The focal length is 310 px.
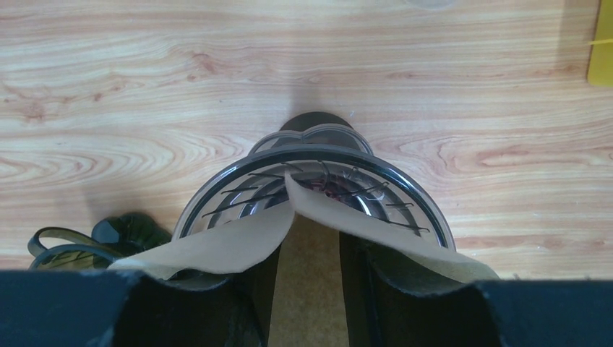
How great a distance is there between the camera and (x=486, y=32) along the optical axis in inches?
10.82

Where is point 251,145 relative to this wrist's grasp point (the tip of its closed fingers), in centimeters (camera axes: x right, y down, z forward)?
(-5.9, -4.8, 16.3)

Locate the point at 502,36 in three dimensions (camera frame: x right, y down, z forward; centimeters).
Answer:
(17.0, -12.5, 27.5)

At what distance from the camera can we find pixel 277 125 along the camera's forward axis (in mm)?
306

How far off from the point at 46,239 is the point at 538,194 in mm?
537

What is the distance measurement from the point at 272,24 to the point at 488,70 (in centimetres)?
20.1

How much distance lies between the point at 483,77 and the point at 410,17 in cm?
8.7

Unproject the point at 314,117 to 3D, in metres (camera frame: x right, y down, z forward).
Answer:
(0.002, -0.056, 0.299)

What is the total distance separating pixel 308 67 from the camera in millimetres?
288

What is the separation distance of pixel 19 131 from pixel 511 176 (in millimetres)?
501

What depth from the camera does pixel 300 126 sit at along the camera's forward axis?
0.297m

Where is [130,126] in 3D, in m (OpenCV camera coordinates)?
(-0.181, -0.050, 0.309)

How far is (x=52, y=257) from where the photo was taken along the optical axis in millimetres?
272

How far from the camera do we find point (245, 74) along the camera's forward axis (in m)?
0.292

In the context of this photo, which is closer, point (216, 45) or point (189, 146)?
point (216, 45)

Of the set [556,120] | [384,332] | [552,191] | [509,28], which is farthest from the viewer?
[552,191]

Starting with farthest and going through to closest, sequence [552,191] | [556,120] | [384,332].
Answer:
[552,191] > [556,120] > [384,332]

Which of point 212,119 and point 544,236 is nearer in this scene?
point 212,119

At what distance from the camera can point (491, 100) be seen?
0.292 metres

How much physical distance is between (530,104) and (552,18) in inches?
2.90

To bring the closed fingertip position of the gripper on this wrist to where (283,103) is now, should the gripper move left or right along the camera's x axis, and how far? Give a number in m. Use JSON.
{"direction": "left", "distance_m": 0.026}

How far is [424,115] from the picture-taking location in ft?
0.979

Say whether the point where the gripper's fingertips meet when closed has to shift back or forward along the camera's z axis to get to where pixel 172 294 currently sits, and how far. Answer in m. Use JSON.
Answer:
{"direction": "back", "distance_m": 0.109}

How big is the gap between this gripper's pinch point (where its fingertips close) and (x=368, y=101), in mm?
180

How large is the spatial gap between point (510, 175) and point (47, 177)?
1.584 ft

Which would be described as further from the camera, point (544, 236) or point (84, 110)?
point (544, 236)

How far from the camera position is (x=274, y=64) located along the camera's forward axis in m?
0.288
